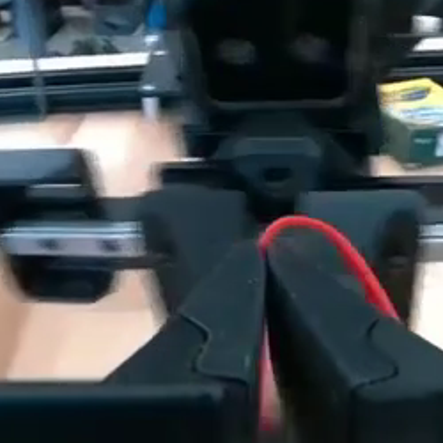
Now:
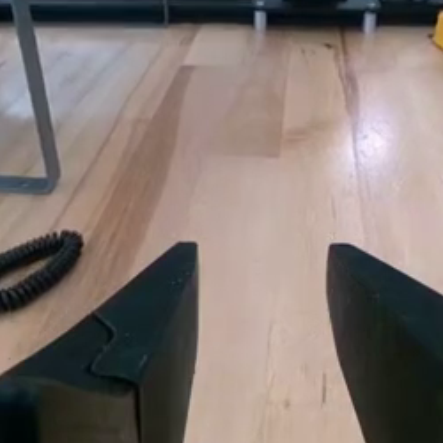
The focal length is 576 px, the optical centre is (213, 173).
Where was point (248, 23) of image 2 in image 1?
[139, 110]
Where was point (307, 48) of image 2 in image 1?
hidden
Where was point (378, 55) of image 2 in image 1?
hidden
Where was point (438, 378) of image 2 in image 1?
on the gripper
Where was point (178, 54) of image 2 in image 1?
hidden
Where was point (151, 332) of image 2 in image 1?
on the gripper
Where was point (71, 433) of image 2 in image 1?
on the gripper
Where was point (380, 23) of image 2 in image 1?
hidden
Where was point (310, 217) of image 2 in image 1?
hidden
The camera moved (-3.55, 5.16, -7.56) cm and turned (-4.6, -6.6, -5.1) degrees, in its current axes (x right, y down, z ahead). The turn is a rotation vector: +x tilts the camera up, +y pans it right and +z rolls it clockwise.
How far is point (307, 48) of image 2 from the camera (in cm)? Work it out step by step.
Match in image 1: hidden, so can't triangulate
Depth ≈ 52.2 cm
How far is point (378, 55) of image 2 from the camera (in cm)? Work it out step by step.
Match in image 1: hidden, so can't triangulate
Depth ≈ 50.3 cm
